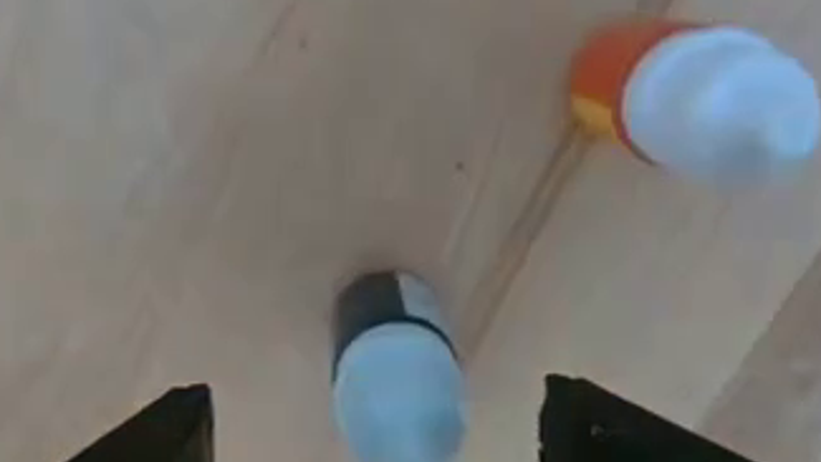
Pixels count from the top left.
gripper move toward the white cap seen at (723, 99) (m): 0.039 to the right / 0.041 up / 0.003 back
